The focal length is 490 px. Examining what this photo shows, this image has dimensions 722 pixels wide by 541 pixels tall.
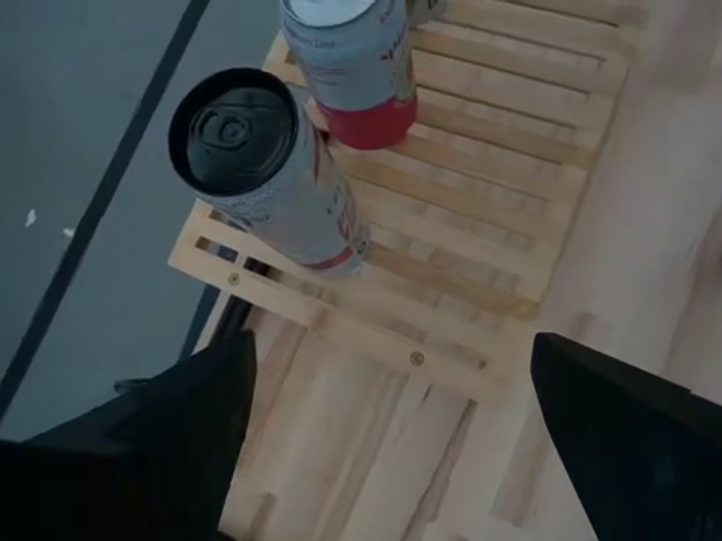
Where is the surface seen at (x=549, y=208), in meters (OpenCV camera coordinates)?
(0.122, -0.040, 0.313)

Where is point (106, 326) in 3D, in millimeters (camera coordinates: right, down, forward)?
(-786, 174, 1493)

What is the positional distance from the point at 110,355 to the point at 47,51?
1198 mm

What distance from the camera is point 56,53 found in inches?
70.65

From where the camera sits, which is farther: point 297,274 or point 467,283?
point 297,274

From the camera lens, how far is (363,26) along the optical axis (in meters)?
0.235

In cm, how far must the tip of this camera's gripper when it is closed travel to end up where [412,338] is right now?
20.6

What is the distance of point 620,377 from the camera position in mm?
81

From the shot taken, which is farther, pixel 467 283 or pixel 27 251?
pixel 27 251

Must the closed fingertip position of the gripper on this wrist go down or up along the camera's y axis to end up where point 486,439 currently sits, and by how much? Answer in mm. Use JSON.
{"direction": "down", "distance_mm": 136}

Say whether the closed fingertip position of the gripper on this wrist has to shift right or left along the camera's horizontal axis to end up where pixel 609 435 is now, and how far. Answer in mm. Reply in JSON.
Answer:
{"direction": "right", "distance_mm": 32}

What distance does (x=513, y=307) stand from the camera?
0.304 metres

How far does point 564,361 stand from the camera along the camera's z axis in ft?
0.306

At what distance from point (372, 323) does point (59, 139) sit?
1808mm

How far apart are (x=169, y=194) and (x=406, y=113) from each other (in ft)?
4.575

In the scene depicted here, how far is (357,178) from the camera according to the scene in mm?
346

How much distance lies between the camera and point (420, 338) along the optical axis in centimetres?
31.2

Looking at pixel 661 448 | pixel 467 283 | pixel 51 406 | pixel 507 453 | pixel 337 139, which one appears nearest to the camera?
pixel 661 448

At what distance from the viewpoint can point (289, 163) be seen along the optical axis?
187 mm

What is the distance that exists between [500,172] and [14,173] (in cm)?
192.1

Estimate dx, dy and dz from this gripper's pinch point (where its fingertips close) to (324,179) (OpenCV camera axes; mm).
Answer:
(-26, -60, 106)

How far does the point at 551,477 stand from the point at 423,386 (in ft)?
0.447

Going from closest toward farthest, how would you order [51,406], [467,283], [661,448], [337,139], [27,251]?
[661,448], [467,283], [337,139], [51,406], [27,251]

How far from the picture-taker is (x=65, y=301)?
154.4cm

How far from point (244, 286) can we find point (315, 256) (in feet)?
0.304

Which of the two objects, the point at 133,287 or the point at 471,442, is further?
the point at 133,287

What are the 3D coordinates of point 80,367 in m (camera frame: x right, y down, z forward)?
(-0.860, 0.298, 1.481)
